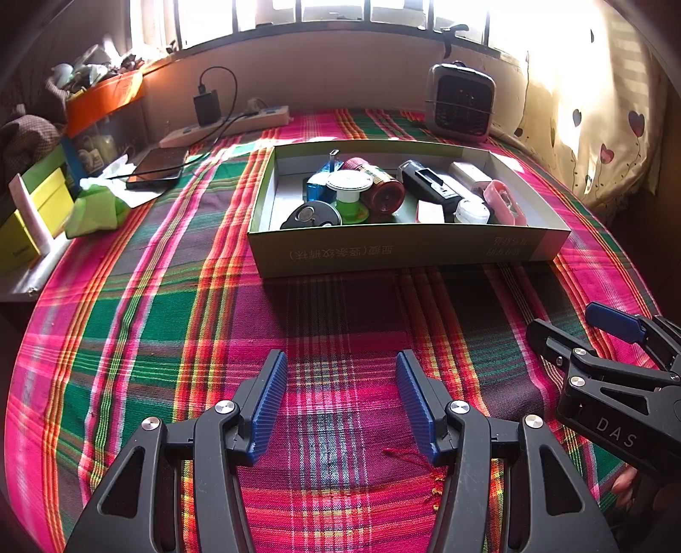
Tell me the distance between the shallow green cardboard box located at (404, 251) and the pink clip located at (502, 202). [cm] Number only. 12.0
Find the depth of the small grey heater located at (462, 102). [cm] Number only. 30.7
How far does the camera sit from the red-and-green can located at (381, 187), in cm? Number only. 17.8
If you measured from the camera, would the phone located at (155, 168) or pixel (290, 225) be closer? pixel (290, 225)
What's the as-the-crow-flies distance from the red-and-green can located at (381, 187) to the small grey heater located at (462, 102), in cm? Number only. 30.8
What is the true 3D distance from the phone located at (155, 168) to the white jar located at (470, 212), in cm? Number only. 37.1
